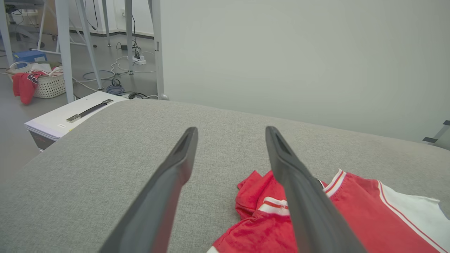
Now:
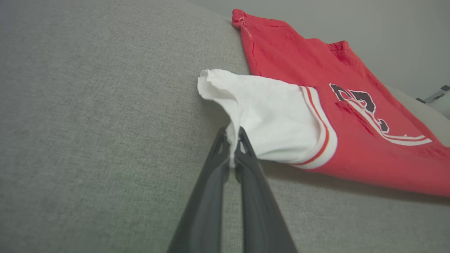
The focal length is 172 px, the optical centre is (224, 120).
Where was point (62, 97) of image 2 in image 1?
[124, 181]
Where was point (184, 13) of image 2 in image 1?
[192, 116]
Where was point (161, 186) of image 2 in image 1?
[175, 228]
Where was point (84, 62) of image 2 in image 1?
[135, 159]
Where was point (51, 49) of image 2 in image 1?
[118, 154]
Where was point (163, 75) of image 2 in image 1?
hidden
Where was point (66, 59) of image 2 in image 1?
[126, 158]
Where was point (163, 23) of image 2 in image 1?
[179, 126]
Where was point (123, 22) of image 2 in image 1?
[156, 131]
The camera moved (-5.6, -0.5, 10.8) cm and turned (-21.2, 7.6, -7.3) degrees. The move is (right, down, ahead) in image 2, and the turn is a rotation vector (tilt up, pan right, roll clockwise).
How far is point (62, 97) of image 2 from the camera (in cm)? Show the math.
Same point in image 1: (124, 181)
Lens distortion: too large to triangulate
Depth by eye ~ 12.8 cm
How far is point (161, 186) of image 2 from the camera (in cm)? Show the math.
Same point in image 1: (175, 228)
Lens distortion: small
With the camera's turn undone = (175, 228) rotated by (21.2, -7.6, 7.3) degrees = (149, 149)
Parallax in y = 149 - 186 = -37 px
Pixels from centre = 149 - 120 = 29 px
Depth = (focal length * move down - pixels from centre * move ahead) / parallax = (172 * (-0.5) - 29 * 10.8) / (-37) = (-86 - 313.2) / (-37) = -399.2 / (-37) = 10.8 cm
